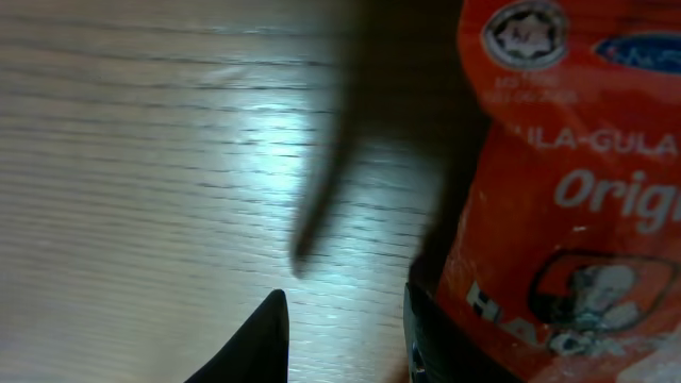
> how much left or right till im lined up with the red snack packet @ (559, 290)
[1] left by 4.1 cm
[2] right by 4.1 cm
[2]
